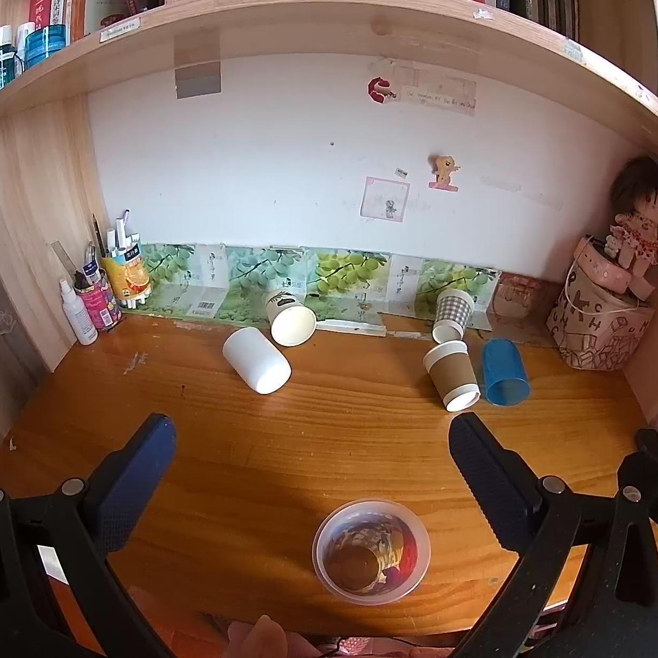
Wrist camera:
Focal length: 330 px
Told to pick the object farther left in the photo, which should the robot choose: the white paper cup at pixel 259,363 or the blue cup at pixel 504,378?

the white paper cup

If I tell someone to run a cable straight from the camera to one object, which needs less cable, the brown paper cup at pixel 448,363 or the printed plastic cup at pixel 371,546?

the printed plastic cup

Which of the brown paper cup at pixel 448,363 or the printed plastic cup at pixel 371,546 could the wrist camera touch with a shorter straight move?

the printed plastic cup

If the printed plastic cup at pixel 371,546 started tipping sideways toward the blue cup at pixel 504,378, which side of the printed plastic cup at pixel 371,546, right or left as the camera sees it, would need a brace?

right

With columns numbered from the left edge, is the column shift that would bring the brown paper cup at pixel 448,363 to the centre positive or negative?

negative

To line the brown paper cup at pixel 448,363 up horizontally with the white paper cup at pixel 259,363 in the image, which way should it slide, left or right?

left

